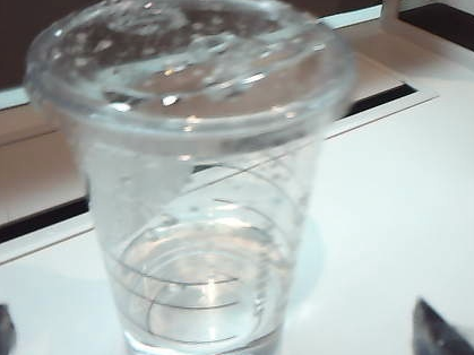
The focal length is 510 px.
What's the remaining forward stroke to the coffee cup? Answer: 0.044 m
